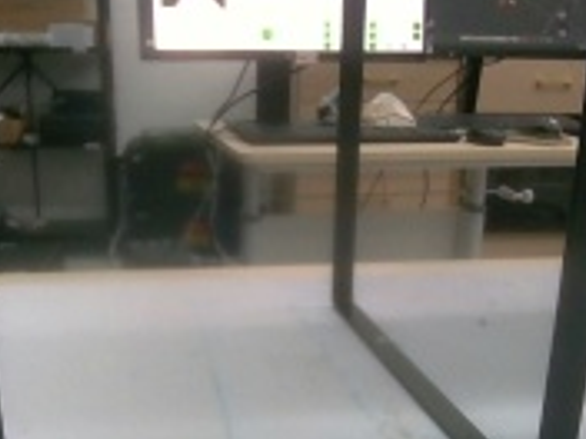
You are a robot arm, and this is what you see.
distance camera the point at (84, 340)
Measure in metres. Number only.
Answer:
0.32
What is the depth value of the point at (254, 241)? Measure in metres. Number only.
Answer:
1.46
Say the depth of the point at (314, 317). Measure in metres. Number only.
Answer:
0.36
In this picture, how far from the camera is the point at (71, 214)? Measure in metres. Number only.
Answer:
2.99
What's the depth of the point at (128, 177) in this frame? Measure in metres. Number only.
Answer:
2.72
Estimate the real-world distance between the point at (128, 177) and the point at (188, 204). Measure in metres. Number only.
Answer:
0.26
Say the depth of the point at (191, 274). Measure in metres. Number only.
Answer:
0.43
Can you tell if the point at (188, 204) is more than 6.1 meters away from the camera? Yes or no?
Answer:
no
